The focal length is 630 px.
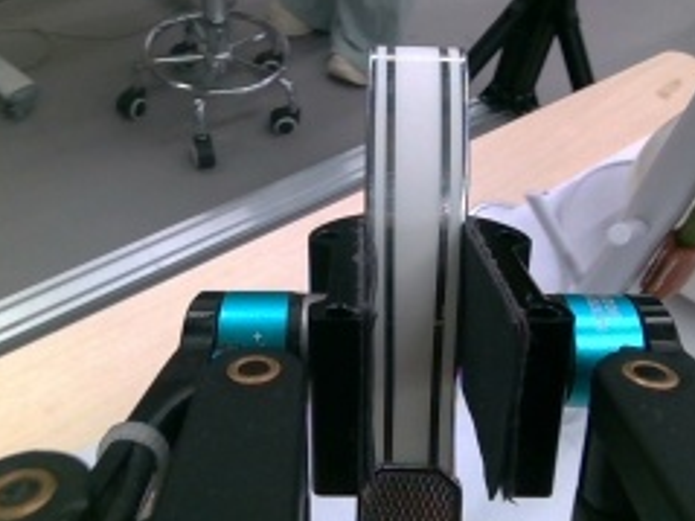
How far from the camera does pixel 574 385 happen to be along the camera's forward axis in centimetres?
7.7

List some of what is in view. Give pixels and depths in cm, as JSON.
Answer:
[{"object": "bar", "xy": [411, 228], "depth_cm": 9.2}]

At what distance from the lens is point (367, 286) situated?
9.0cm

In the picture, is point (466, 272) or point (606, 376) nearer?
point (606, 376)

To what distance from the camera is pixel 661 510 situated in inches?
2.18

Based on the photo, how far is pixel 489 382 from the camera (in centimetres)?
8.3

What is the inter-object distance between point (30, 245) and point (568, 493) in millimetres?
1078

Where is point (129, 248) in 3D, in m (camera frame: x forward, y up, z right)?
(1.152, 0.022, -0.399)

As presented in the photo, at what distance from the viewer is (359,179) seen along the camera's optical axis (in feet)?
4.335

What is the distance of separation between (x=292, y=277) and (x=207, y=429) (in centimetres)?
33.1

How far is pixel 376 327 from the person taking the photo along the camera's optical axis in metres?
0.091

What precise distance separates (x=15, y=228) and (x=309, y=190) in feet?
1.823

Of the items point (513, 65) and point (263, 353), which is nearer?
point (263, 353)

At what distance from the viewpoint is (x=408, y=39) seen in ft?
5.487

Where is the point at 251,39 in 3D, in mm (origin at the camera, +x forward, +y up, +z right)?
(1493, 531, -230)

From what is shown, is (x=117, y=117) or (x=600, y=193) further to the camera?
(x=117, y=117)

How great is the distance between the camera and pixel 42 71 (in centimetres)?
142.6

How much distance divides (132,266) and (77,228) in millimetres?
144
